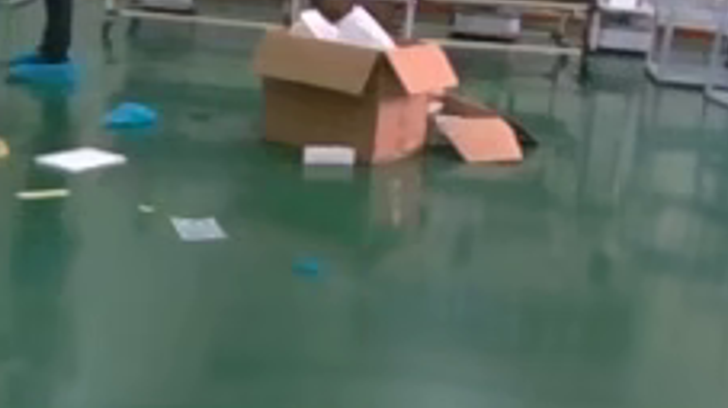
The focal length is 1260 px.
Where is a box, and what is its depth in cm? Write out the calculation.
Position in the image: (328, 91)
Endpoints: (265, 90), (428, 105)
Size in pixels = √((428 − 265)² + (105 − 90)²) = 164 px
Physical size ≈ 58.5 cm
Depth = focal length × physical size / size in pixels = 1260 × 58.5 / 164 = 449.5 cm
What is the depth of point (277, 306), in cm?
323.0
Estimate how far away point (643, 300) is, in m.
3.26
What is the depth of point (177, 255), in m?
3.54
